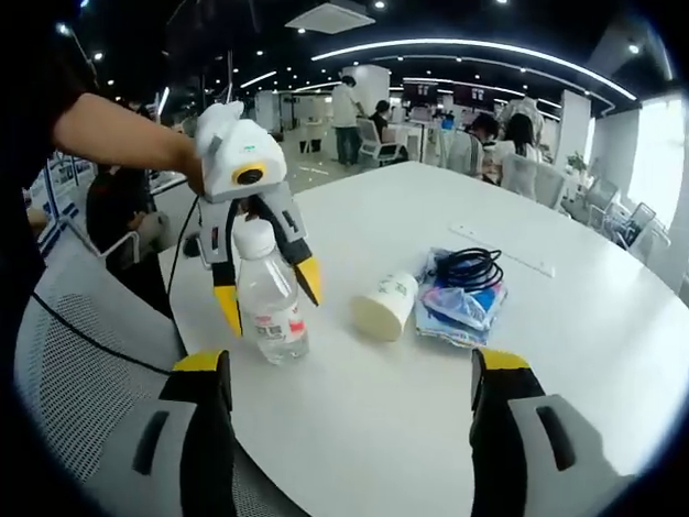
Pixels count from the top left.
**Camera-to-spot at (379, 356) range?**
Maybe 26.1 centimeters.

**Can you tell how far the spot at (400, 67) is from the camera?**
Roughly 428.6 centimeters.

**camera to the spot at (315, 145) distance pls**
470.9 centimeters, roughly.

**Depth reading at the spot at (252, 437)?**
Around 17.2 centimeters.

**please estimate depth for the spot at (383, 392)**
22.1 centimeters, roughly.

